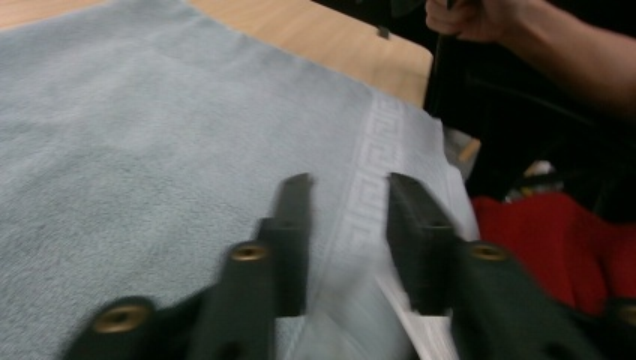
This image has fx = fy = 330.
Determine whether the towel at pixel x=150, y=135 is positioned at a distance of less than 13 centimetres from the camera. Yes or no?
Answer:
no
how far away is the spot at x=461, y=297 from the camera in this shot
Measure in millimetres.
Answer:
about 70 millimetres
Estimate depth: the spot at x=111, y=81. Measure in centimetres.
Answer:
about 27.1 centimetres
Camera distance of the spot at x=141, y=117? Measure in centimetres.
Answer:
about 25.0 centimetres
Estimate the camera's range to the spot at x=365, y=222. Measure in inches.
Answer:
about 9.3 inches
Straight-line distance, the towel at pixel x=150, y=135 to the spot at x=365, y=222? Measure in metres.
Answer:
about 0.170 metres
